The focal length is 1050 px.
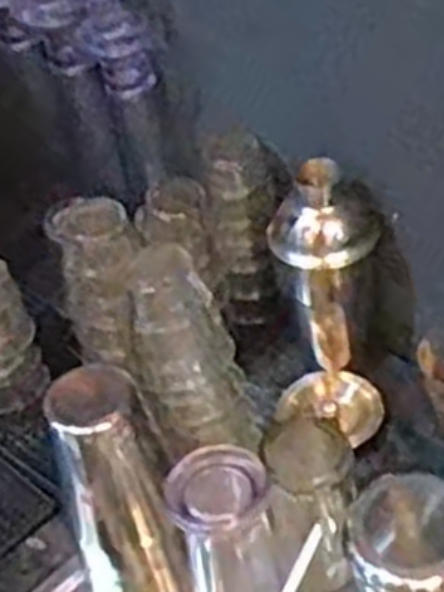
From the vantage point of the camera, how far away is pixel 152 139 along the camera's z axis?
3.092 feet

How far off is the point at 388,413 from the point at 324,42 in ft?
0.982

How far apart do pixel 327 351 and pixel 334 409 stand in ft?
0.183

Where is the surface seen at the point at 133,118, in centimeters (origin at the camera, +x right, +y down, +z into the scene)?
(-7.7, -15.4, 93.4)

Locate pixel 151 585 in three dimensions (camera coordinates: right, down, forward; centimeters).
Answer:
(-5.0, 20.3, 73.6)

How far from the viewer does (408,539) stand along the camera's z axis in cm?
64.4

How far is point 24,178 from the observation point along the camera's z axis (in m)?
1.126

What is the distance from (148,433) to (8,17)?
470 mm

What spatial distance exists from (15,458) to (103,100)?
1.057ft

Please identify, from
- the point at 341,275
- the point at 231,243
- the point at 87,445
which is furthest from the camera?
the point at 231,243

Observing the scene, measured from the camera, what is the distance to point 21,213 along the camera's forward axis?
113.5 centimetres

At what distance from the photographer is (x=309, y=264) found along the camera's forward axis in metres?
0.818

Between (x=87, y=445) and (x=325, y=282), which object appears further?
(x=325, y=282)

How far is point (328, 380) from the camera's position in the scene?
2.915 ft

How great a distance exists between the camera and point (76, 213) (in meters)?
0.790

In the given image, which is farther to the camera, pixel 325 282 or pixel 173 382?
pixel 325 282

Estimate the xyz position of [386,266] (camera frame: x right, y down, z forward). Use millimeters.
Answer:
(127, -23, 810)

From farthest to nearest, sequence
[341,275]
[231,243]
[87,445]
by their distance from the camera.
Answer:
[231,243], [341,275], [87,445]

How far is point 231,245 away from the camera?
908 mm

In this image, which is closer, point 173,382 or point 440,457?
point 173,382

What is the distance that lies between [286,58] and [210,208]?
0.134 meters

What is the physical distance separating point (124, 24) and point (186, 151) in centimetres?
12.2

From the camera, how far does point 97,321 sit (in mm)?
808
